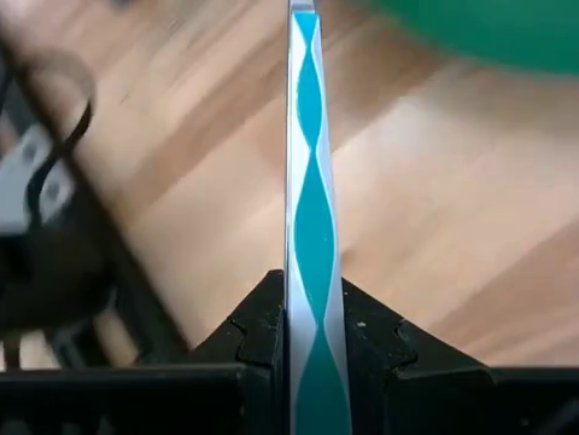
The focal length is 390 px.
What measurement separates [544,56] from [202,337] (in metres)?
0.22

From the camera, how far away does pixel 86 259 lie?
0.20 meters

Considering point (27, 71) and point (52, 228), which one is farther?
point (27, 71)

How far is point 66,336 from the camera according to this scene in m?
0.22

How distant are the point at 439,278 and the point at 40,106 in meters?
0.27

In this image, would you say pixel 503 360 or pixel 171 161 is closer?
pixel 503 360

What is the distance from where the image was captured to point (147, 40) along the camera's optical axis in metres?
0.24

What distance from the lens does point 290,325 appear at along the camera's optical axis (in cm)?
7.5

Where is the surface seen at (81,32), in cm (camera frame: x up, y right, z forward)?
(12.6, -14.2, 25.7)

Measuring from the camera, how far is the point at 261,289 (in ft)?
0.30

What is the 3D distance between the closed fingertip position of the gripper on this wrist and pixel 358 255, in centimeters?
10.0

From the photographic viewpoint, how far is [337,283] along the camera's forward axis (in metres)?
0.08

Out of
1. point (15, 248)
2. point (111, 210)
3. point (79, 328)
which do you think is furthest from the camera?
point (111, 210)

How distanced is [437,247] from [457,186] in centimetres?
3.0

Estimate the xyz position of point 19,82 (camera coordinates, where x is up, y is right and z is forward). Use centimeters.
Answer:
(9.0, -18.1, 25.1)

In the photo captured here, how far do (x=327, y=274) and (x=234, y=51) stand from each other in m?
0.18

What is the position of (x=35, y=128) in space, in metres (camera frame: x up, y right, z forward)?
(0.056, -0.161, 0.237)

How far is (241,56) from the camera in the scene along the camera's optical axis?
0.22m

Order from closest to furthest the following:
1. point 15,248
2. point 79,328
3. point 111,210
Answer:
point 15,248, point 79,328, point 111,210

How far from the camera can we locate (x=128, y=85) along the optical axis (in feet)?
0.80

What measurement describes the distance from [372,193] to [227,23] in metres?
0.13

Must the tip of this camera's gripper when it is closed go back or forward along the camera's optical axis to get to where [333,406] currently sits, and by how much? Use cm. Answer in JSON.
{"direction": "back", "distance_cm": 4.1}

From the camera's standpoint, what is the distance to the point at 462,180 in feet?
0.62

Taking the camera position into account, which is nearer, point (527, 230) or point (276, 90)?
point (527, 230)

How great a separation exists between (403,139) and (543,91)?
0.06m

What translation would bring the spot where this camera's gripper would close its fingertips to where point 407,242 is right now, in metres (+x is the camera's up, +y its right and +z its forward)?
(0.008, 0.054, 0.088)

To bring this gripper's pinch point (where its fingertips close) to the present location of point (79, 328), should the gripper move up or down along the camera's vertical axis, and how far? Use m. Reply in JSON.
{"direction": "down", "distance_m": 0.042}
